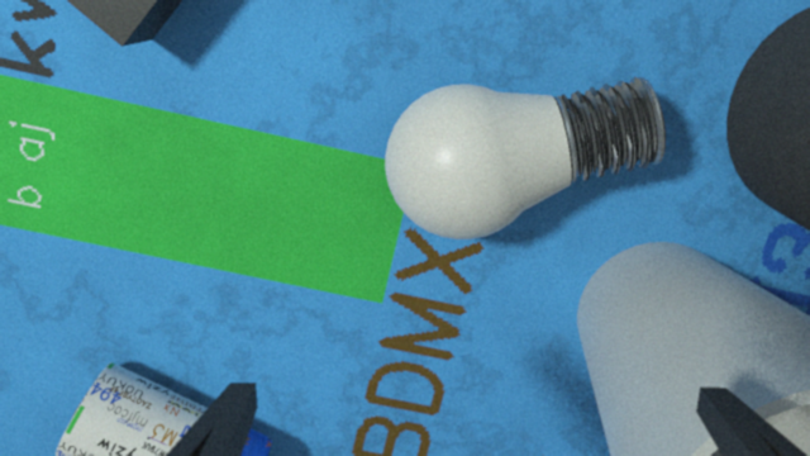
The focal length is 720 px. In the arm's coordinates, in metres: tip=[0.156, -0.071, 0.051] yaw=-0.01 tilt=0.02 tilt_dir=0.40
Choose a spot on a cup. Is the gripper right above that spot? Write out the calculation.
Cup: pixel (685, 343)
Spot straight below the gripper: (448, 233)
Gap right in the image: about 0.052 m
Gap up in the image: about -0.014 m
Image right, in the arm's axes = (cos(yaw), sin(yaw)) = (cos(-0.01), sin(-0.01)) = (1.000, -0.010)
Image up, in the arm's axes = (-sin(yaw), cos(yaw)) = (0.010, 1.000)
Move = gap right * image right + gap up * image up = 0.052 * (1.000, -0.010) + (-0.014) * (0.010, 1.000) = (0.052, -0.015) m
Target = tip + move = (0.156, -0.071) + (0.052, -0.015) = (0.208, -0.086) m
Distance to move = sqrt(0.052^2 + (-0.015)^2) = 0.054 m
Lined up (within 0.02 m)? 0.054 >= 0.02, so no
